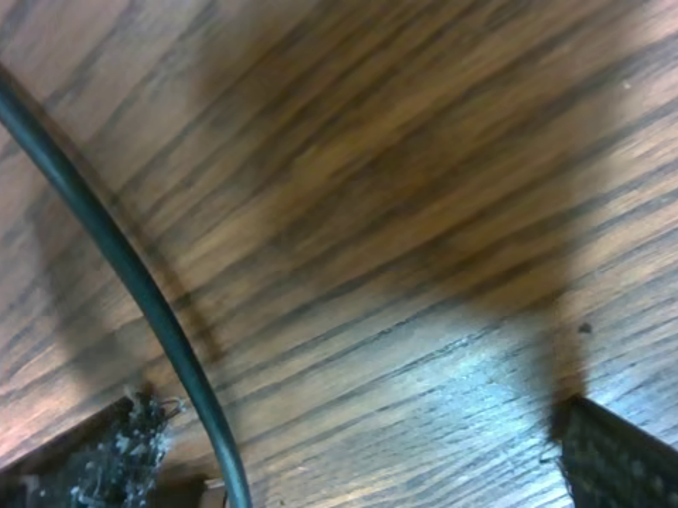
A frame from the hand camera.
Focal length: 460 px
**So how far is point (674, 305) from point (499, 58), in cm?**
5.7 centimetres.

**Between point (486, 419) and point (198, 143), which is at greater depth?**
Point (486, 419).

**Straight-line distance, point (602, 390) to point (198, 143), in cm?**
9.1 centimetres.

